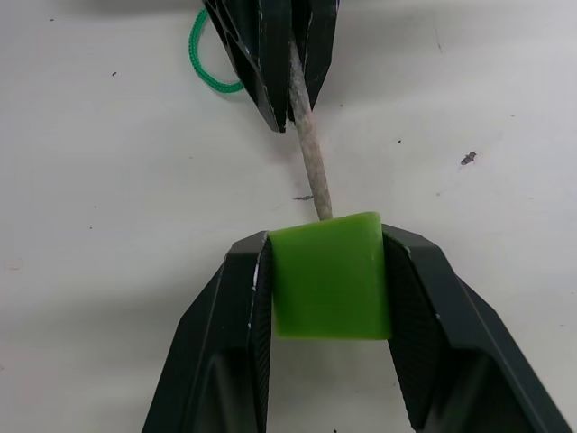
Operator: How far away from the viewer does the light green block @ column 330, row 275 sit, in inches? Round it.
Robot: 3 in
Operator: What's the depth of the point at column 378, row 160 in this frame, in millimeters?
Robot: 114 mm
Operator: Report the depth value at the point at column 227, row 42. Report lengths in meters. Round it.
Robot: 0.10 m
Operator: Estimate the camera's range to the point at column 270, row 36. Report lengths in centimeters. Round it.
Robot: 8 cm
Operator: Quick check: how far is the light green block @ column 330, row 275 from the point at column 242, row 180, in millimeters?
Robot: 48 mm
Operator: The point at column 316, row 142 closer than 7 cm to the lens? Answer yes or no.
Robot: No
